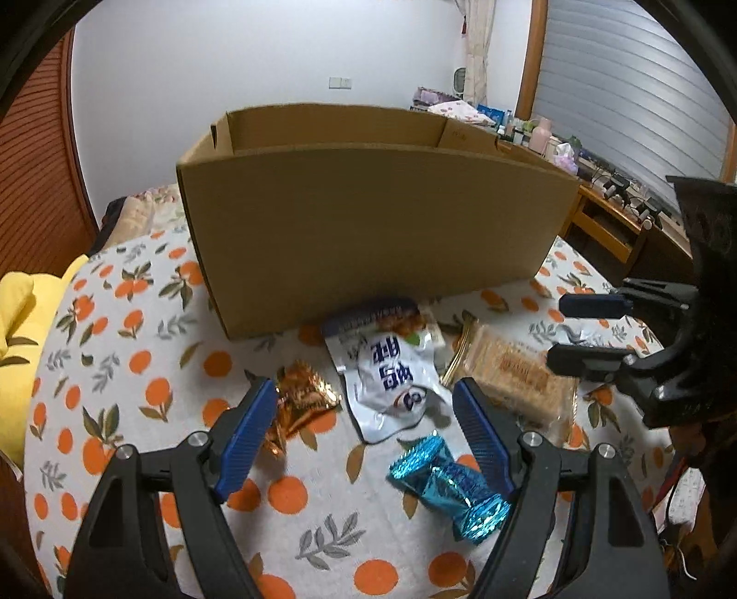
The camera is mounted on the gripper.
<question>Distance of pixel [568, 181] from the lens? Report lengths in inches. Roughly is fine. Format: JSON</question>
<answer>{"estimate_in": 7}</answer>
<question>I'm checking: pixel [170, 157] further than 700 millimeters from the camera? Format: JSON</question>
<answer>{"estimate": true}</answer>
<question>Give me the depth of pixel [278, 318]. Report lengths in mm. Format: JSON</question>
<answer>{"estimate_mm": 178}</answer>
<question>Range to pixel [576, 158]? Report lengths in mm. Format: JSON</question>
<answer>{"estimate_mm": 1106}</answer>
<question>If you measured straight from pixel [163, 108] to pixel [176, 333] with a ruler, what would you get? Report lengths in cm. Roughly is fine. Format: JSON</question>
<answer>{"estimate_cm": 195}</answer>
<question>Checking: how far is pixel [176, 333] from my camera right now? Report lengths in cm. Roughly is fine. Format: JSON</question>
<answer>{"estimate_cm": 18}</answer>
